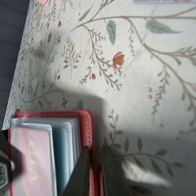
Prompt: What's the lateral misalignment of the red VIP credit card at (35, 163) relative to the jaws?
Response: 5.0 cm left

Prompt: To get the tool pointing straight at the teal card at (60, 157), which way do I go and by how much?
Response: 2.7 cm left and 0.1 cm down

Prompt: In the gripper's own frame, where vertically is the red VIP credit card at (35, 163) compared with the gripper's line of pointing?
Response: 1.5 cm down

